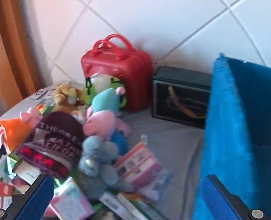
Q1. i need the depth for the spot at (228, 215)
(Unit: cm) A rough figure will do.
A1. It's roughly 7 cm from the lens.

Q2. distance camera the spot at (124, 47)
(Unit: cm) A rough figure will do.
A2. About 51 cm from the camera.

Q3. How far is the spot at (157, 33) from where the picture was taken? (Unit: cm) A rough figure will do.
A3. 47 cm, roughly.

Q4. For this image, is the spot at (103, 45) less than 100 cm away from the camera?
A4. Yep

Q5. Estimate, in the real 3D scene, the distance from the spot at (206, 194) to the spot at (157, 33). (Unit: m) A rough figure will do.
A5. About 0.46 m.

